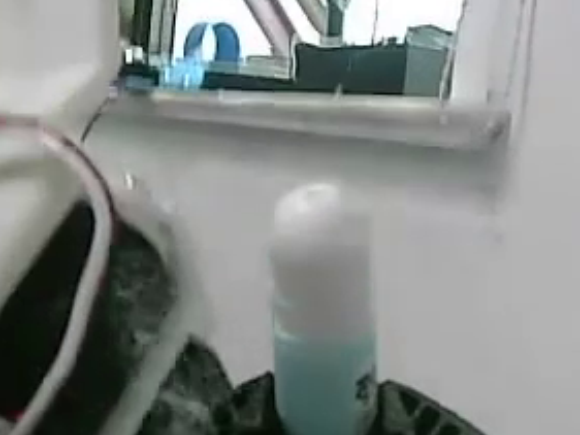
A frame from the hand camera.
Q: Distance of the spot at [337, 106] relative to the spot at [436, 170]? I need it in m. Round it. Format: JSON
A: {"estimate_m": 0.10}
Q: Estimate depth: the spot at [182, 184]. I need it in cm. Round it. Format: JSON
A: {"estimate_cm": 103}
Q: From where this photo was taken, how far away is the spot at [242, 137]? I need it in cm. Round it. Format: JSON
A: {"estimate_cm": 93}
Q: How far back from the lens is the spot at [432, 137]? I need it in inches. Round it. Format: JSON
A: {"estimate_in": 26}
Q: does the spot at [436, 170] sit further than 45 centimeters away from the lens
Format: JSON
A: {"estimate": true}
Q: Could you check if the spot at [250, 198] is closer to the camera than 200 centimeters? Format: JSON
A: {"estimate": true}
